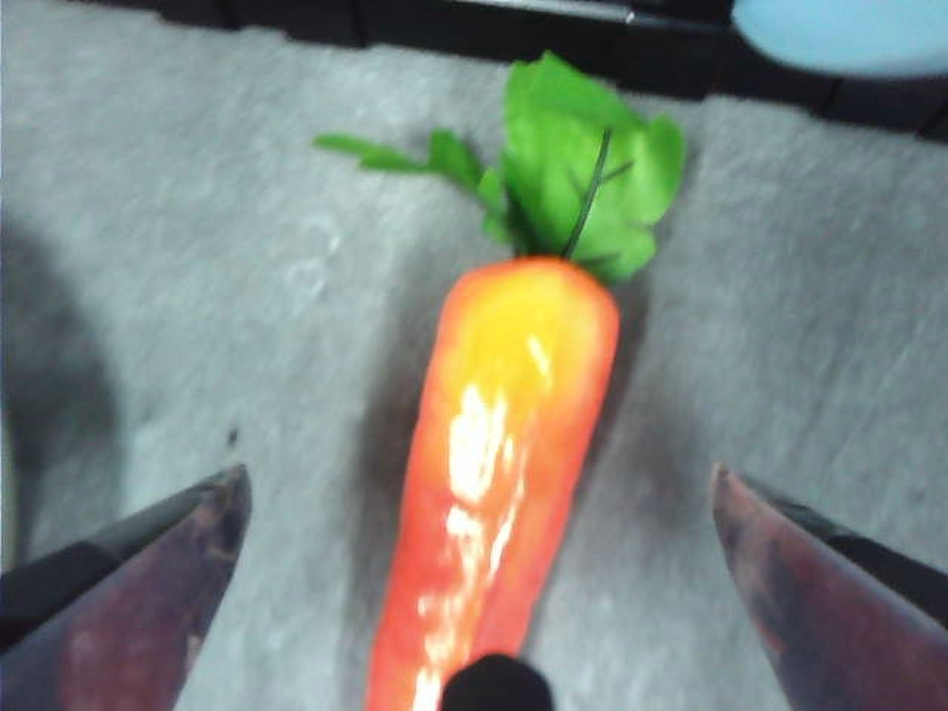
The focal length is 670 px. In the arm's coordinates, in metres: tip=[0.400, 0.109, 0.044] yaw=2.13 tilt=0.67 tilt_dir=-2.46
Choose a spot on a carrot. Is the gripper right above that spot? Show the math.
Carrot: at (504, 430)
Where the gripper would land: (485, 482)
Offset right in the picture ≈ 0.004 m
Offset up in the picture ≈ 0.010 m
Picture right, in the arm's axes = (cos(yaw), sin(yaw)) = (cos(2.13), sin(2.13)) = (-0.531, 0.848)
Picture up, in the arm's axes = (-sin(yaw), cos(yaw)) = (-0.848, -0.531)
Move = offset right × picture right + offset up × picture up = 0.004 × (-0.531, 0.848) + 0.010 × (-0.848, -0.531) = (-0.011, -0.002) m
Target = tip + move = (0.400, 0.109) + (-0.011, -0.002) = (0.389, 0.107) m
Length of the move = √((-0.011)² + (-0.002)²) = 0.011 m
Lined up (within 0.02 m)? 0.011 < 0.02, so yes
